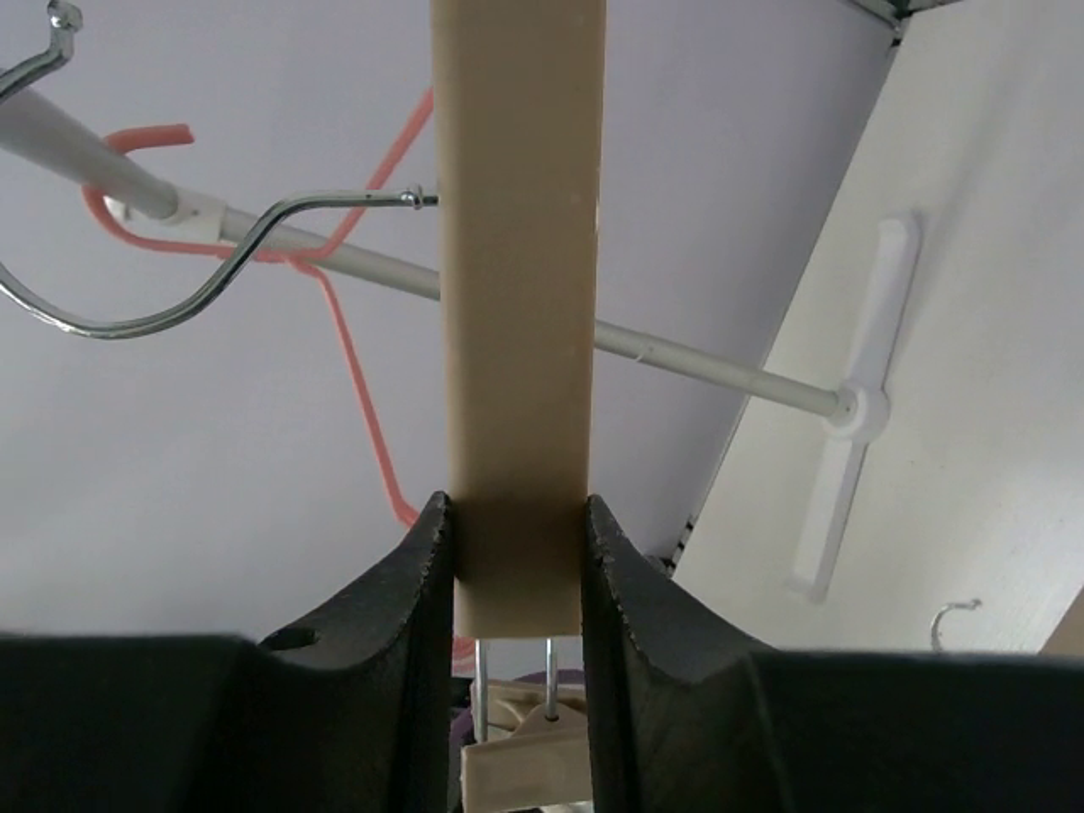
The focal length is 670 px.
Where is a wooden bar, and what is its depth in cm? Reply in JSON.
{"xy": [517, 63], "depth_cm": 10.9}
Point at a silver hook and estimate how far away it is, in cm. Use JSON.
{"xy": [976, 602], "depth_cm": 48.8}
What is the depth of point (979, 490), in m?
0.51
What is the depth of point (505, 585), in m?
0.14
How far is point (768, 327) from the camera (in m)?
0.83
